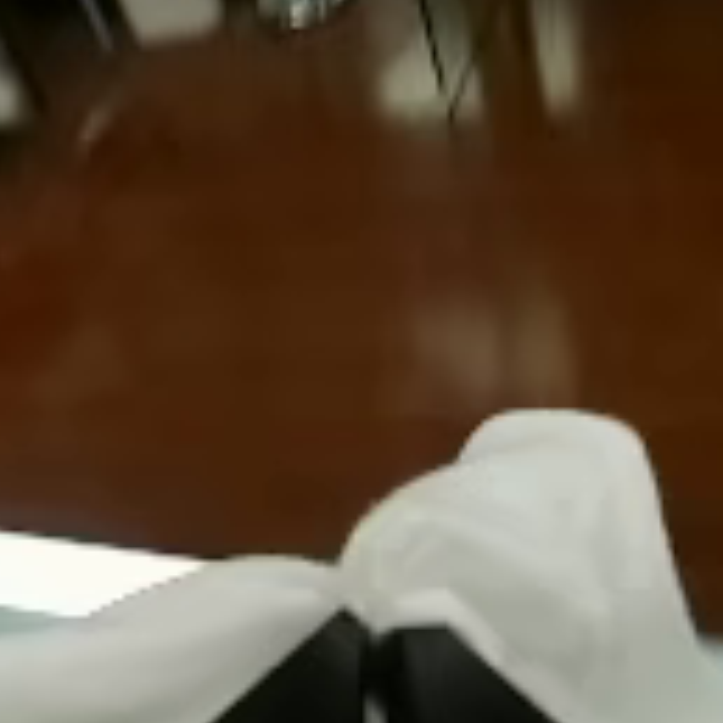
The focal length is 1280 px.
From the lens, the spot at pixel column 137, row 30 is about 2.70 m away.
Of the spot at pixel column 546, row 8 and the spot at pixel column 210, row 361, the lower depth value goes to the spot at pixel column 210, row 361.
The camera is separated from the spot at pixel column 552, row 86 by 2.16 m.
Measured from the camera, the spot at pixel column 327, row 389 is 1.78 m away.
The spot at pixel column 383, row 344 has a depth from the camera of 1.82 m.
